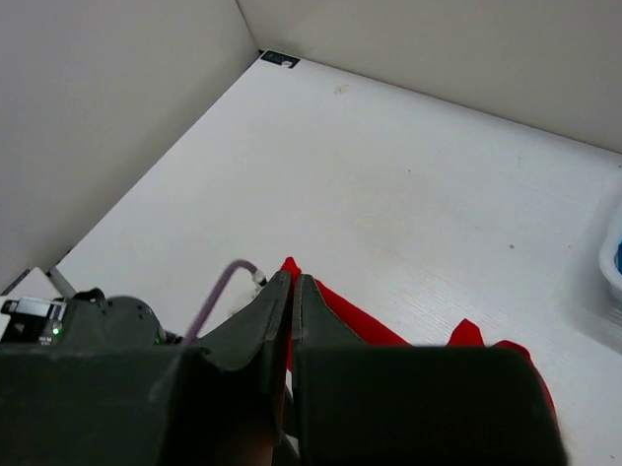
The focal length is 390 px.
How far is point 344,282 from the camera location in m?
0.607

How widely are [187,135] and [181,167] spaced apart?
0.332 ft

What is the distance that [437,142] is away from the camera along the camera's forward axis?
2.278 feet

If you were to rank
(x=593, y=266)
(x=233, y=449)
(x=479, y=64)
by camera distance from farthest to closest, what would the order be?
(x=479, y=64) > (x=593, y=266) > (x=233, y=449)

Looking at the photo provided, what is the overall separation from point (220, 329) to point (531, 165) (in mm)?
664

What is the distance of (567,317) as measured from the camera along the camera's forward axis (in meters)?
0.495

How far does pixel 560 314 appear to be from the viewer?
0.499 metres

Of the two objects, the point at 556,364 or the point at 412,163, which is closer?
the point at 556,364

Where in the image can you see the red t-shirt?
[359, 329]

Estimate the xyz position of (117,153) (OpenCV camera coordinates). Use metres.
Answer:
(-0.428, -0.177, 0.851)

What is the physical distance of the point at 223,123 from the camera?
0.891m

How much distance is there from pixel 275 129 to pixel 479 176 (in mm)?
425

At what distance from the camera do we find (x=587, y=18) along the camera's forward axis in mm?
484

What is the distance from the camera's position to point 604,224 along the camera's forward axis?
0.541 m

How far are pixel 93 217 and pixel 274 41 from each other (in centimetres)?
59.5

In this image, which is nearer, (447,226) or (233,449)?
(233,449)

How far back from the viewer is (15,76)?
2.189ft

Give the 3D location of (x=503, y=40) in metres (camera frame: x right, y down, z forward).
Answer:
(0.285, -0.285, 0.572)
